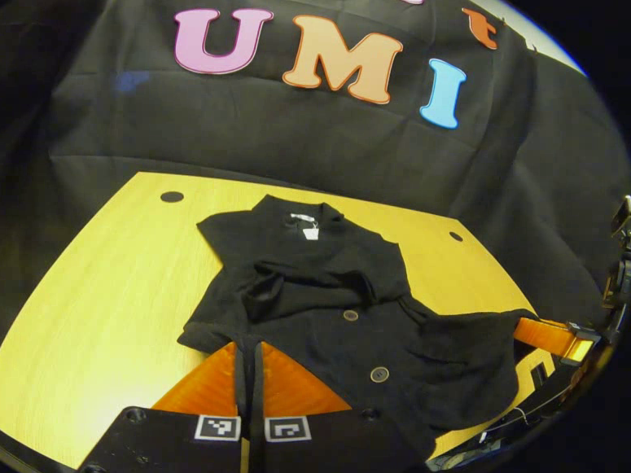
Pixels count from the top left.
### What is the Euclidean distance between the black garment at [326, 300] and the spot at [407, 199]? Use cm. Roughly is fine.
68 centimetres

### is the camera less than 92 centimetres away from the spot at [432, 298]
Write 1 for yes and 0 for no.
1

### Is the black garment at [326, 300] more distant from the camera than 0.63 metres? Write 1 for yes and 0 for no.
0

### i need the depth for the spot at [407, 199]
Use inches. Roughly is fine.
35 inches

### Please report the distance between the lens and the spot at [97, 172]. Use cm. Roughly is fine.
61 centimetres

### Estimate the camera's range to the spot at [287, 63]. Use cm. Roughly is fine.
59 centimetres

